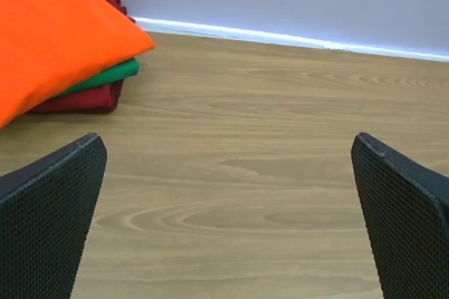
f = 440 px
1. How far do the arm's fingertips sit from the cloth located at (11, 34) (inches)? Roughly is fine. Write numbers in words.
seventeen inches
